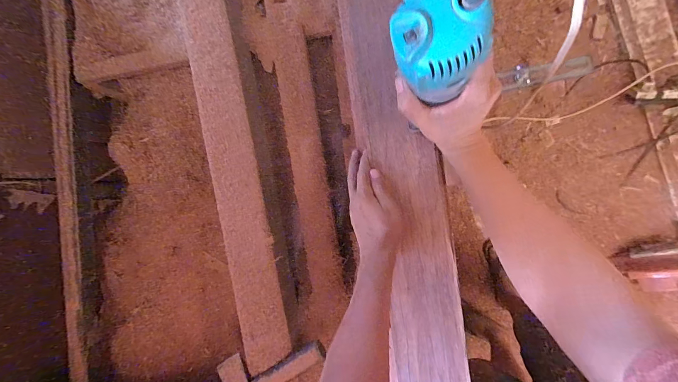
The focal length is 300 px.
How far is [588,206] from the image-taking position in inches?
45.02

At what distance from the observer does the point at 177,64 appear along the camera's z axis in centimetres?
86.0

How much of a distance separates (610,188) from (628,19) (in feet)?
1.994

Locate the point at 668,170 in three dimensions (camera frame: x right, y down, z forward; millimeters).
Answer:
(1189, -73, 1084)

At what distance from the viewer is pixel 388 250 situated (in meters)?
0.401

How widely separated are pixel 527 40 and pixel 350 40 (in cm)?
111.4

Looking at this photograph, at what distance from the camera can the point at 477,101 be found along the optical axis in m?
0.316

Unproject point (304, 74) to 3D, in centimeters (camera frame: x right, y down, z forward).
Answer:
(-7.7, -26.1, 67.3)

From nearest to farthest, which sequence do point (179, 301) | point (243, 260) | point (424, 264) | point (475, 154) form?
point (475, 154) < point (424, 264) < point (243, 260) < point (179, 301)

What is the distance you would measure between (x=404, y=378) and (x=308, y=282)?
30.2 centimetres

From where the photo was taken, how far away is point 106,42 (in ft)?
2.862

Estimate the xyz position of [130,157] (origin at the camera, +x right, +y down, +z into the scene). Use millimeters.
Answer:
(-634, -103, 911)

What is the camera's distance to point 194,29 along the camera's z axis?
670 mm

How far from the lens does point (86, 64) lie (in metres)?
0.873

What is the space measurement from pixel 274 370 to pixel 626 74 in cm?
150.1

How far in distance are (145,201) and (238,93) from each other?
1.778ft

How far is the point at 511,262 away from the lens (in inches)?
13.36

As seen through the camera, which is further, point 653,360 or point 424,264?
point 424,264

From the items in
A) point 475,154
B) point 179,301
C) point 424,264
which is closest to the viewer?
point 475,154

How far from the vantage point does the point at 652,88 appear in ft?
3.362

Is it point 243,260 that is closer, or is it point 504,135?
point 243,260

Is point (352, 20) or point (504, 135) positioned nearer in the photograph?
point (352, 20)

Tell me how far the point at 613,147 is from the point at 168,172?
1560 mm
